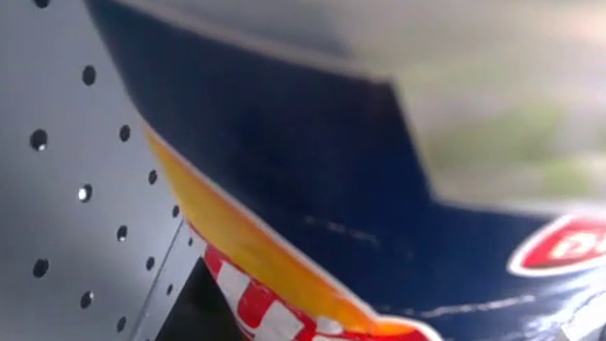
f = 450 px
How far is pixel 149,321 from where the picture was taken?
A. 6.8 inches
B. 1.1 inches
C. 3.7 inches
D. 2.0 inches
A.
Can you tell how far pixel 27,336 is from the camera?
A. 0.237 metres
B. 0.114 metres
B.
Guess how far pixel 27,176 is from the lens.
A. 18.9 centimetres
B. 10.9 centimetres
B.
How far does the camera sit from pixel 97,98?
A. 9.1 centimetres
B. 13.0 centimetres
B.
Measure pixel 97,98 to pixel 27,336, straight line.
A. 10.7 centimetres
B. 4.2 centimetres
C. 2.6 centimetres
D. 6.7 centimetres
D.
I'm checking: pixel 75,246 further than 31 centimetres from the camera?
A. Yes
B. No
B.
